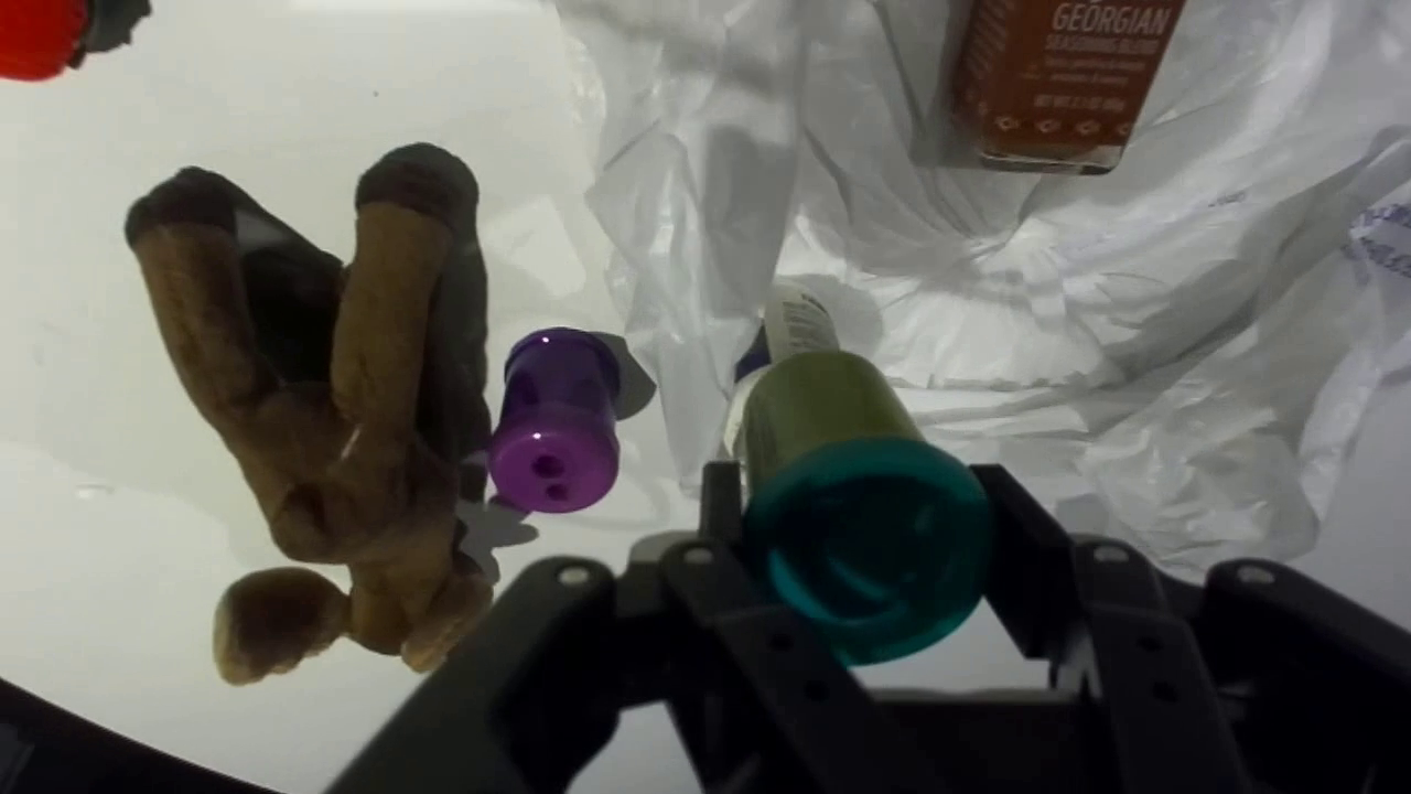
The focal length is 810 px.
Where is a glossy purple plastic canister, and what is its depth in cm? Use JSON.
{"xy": [555, 424], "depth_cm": 27.2}
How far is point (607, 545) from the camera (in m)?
0.401
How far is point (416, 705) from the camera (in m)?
0.092
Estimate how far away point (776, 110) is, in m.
0.224
